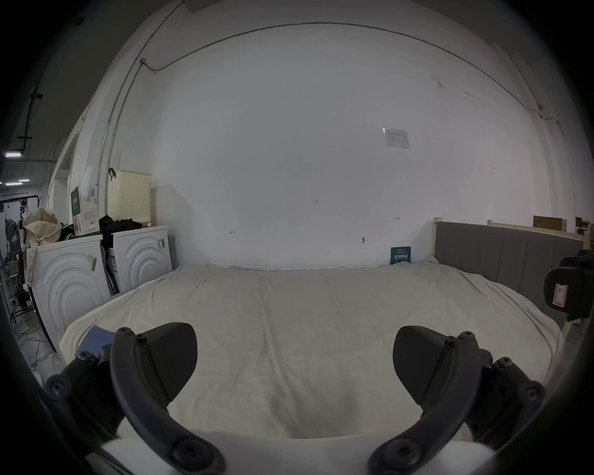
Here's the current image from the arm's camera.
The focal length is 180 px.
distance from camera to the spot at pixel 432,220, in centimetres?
The camera is 112.6cm from the spot at pixel 432,220.
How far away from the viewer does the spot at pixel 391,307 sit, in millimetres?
567mm or so.
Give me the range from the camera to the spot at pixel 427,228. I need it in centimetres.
The depth is 113.8cm.
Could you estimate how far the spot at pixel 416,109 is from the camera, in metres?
I'd say 1.016m.
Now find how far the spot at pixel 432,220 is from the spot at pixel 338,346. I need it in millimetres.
Straight line: 1269mm.
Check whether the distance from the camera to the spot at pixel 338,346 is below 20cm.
no
